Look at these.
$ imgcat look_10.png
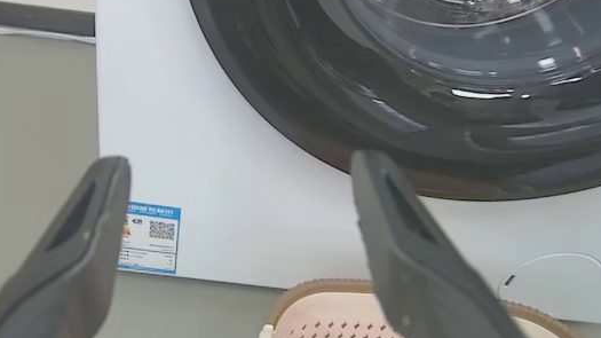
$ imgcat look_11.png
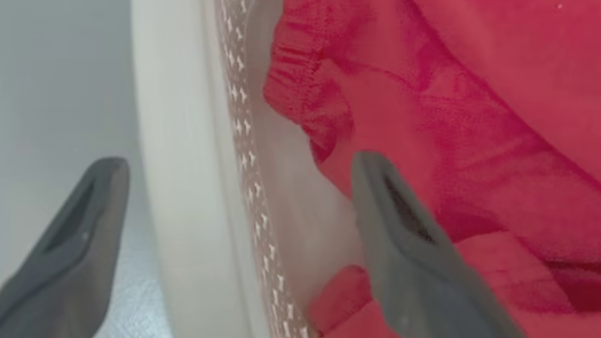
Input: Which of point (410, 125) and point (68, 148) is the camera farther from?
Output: point (68, 148)
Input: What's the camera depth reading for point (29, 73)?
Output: 22.6 cm
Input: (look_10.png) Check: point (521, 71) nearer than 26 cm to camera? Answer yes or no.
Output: no
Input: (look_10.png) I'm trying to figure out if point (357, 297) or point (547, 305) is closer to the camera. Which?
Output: point (357, 297)
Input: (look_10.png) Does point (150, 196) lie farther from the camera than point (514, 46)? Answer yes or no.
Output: yes
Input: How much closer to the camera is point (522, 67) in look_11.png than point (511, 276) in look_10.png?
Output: 51.8 cm
